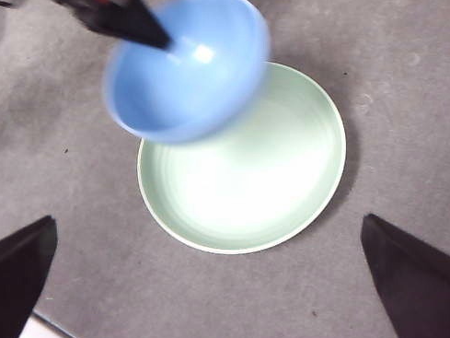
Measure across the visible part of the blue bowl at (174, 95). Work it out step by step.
Real size ≈ 13.6 cm
Edges: (126, 129), (254, 7)
Size in the image = sqrt((254 - 126)^2 + (129 - 7)^2) = 177 px
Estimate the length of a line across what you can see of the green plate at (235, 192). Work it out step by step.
Real size ≈ 18.9 cm
Edges: (160, 224), (338, 114)
Size in the image = sqrt((338 - 160)^2 + (224 - 114)^2) = 209 px
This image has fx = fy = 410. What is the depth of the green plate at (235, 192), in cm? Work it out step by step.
Distance from the camera = focal length * real size / size in the image = 410 * 18.9 / 209 = 37.1 cm
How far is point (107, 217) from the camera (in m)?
0.422
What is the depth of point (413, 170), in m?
0.359
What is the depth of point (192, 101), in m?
0.359
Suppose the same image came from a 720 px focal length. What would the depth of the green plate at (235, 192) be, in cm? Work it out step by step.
Distance from the camera = focal length * real size / size in the image = 720 * 18.9 / 209 = 65.1 cm
